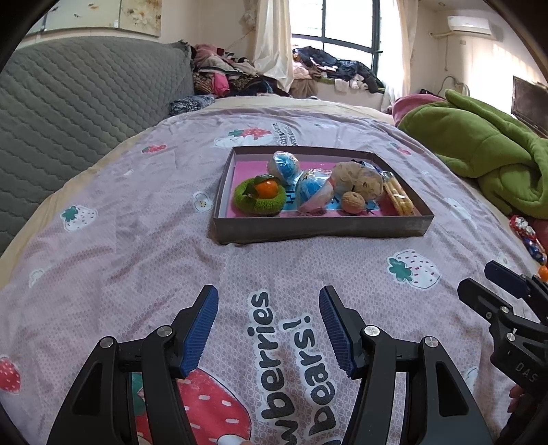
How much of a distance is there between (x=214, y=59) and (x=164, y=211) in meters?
1.851

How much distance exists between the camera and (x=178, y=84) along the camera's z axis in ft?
3.348

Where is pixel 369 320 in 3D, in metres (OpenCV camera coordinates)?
(0.083, 0.073, 0.155)

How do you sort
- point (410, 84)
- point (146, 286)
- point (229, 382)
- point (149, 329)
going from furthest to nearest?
point (410, 84) > point (146, 286) > point (149, 329) > point (229, 382)

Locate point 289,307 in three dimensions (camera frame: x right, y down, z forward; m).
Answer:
(0.016, 0.063, 0.176)

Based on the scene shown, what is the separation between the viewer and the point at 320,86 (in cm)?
216.2

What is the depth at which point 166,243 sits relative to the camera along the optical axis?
8.66 inches

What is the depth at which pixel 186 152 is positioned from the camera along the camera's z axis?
43.3 centimetres

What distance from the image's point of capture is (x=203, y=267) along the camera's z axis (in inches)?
7.99

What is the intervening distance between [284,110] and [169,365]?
879mm

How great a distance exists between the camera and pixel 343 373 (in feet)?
0.395

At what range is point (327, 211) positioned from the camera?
0.282m

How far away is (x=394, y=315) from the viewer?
156 mm

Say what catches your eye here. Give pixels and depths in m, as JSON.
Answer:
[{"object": "bedspread", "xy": [137, 246], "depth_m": 0.215}]

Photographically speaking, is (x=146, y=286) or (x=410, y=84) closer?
(x=146, y=286)

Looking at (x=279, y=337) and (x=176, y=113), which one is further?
(x=176, y=113)

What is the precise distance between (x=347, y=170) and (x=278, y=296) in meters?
0.209

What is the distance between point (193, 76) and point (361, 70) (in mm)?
2165
